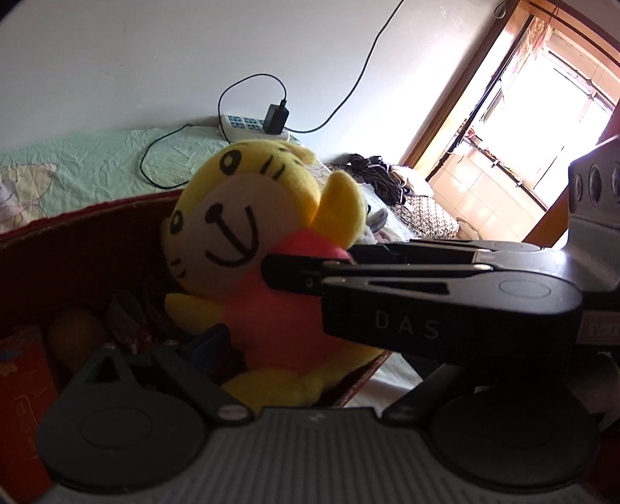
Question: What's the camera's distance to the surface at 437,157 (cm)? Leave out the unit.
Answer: 158.7

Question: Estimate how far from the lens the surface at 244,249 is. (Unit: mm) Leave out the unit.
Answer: 152

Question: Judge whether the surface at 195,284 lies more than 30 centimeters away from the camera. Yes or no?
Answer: no

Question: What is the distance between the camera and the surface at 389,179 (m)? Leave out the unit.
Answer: 1.058

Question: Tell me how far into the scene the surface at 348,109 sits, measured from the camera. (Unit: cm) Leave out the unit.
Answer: 89.8

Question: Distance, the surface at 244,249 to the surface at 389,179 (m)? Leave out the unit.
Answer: 1.002

